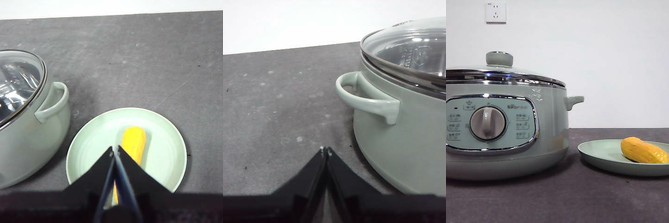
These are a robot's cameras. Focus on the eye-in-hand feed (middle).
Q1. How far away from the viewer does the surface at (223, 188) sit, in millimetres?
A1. Approx. 254 mm

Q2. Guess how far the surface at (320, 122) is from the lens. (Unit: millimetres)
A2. Approx. 361 mm

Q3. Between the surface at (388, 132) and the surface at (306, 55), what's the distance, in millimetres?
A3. Approx. 510 mm

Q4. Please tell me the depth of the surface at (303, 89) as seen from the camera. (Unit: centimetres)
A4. Approx. 46.4 cm

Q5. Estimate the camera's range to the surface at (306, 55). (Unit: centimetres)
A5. Approx. 65.3 cm

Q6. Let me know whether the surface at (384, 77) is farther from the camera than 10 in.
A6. No

